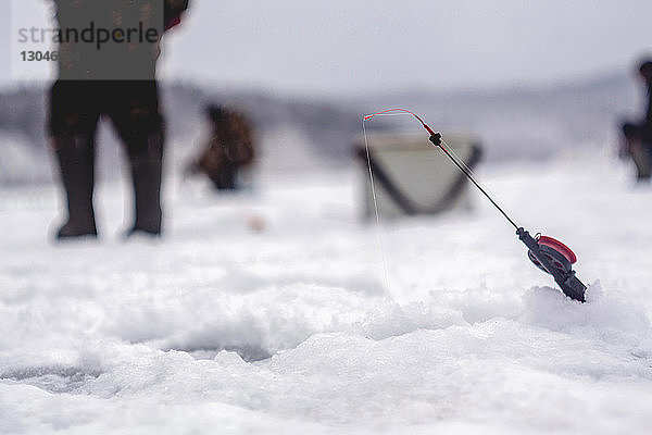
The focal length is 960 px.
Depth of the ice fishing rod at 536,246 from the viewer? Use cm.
Looks like 133.2 cm.

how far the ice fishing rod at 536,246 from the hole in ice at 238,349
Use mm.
I get 452 mm.

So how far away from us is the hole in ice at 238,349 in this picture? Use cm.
Somewhere near 140.4 cm.

